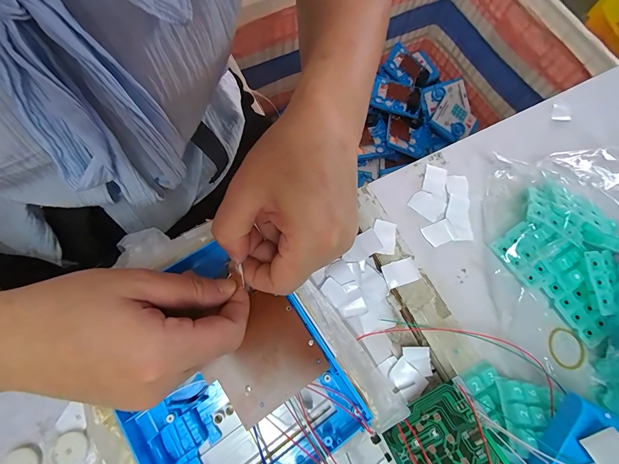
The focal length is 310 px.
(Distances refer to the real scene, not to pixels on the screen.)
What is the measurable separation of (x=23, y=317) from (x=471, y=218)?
0.32m

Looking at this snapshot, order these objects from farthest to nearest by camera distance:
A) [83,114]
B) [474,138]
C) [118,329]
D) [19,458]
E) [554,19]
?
[554,19] → [474,138] → [19,458] → [83,114] → [118,329]

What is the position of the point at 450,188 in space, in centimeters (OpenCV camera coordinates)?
(13.3, -4.1, 29.3)

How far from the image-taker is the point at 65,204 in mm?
244

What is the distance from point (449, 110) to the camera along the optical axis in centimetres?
105.9

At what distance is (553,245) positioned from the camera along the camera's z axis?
0.27m

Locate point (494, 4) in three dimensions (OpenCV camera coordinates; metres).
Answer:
(0.520, -0.639, 0.874)

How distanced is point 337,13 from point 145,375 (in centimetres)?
24.9

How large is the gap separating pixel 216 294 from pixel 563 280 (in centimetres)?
28.1

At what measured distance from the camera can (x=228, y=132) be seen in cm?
35.4

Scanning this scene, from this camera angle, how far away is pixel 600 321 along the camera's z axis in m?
0.26

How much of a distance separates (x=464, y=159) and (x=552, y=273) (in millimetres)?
127

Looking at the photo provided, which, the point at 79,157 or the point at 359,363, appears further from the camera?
the point at 359,363

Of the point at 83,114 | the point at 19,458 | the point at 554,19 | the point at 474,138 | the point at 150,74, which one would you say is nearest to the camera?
the point at 83,114

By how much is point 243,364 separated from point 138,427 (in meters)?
0.07

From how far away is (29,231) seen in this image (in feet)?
0.92

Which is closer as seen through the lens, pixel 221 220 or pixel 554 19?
pixel 221 220

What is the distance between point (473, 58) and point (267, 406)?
118.6 cm

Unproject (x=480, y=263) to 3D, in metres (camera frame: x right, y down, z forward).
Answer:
(0.151, 0.028, 0.275)

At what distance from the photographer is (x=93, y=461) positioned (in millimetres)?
215

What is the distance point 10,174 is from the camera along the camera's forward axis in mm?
192

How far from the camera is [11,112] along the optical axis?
16.2 centimetres

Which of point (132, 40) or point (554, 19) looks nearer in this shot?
point (132, 40)
